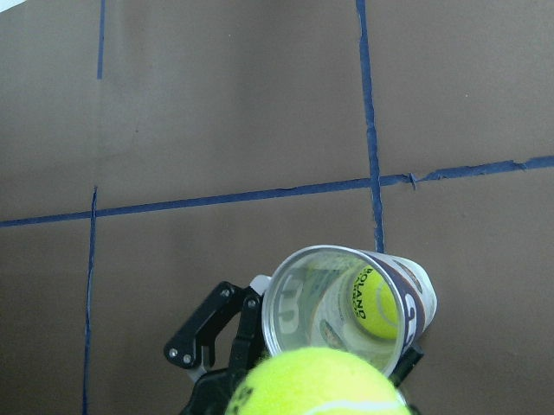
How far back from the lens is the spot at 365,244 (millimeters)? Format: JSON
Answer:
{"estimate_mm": 409}
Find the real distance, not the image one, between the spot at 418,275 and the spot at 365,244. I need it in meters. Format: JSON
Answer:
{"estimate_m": 0.089}
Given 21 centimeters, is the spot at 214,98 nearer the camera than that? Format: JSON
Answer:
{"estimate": false}
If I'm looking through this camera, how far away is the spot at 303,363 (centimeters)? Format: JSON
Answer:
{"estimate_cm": 13.3}
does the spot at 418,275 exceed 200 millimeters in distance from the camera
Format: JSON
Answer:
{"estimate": true}
